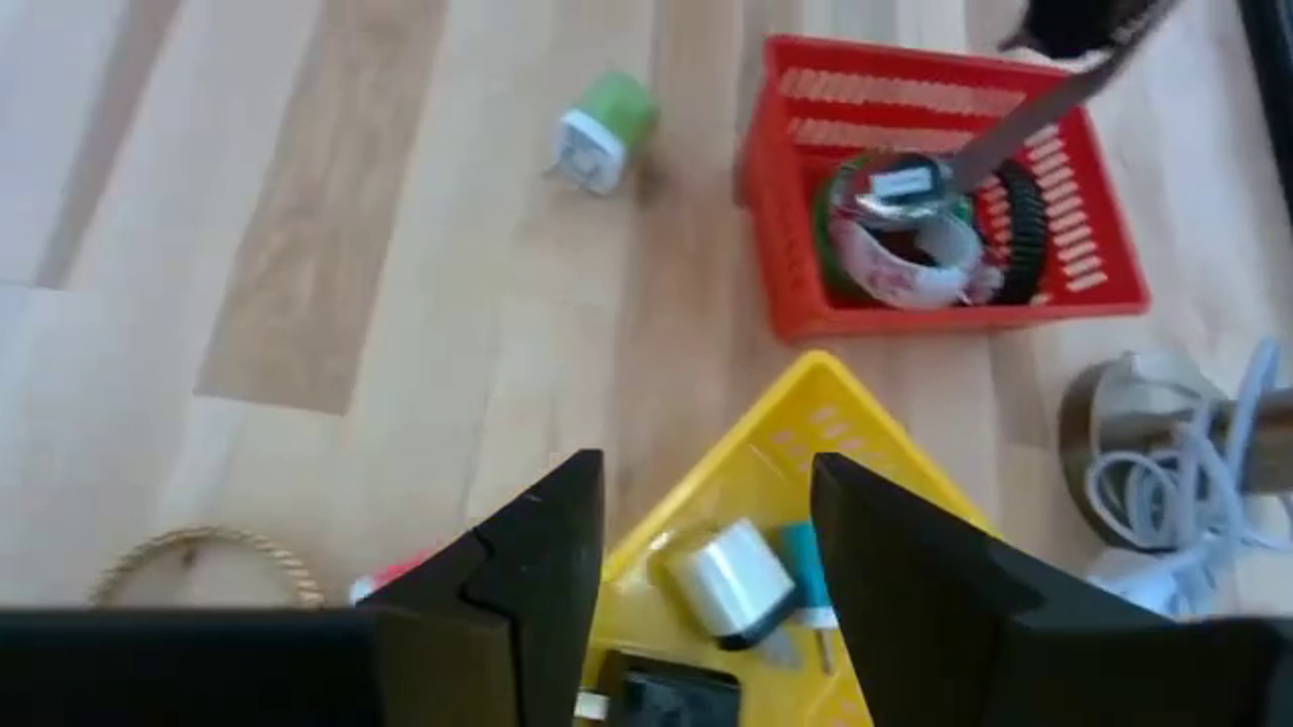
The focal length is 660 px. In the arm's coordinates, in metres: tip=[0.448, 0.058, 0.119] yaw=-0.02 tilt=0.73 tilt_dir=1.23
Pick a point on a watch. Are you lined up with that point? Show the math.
Watch: at (904, 196)
Spot straight below the gripper: (575, 537)
Error right in the picture ≈ 0.114 m
Error up in the picture ≈ 0.127 m
Picture right, in the arm's axes = (cos(yaw), sin(yaw)) = (cos(-0.02), sin(-0.02)) = (1.000, -0.020)
Picture up, in the arm's axes = (-sin(yaw), cos(yaw)) = (0.020, 1.000)
Move = error right × picture right + error up × picture up = 0.114 × (1.000, -0.020) + 0.127 × (0.020, 1.000) = (0.117, 0.125) m
Goal = tip + move = (0.448, 0.058) + (0.117, 0.125) = (0.565, 0.183) m
Distance to move = √(0.117² + 0.125²) = 0.171 m
Lined up (within 0.02 m)? 0.171 ≥ 0.02, so no
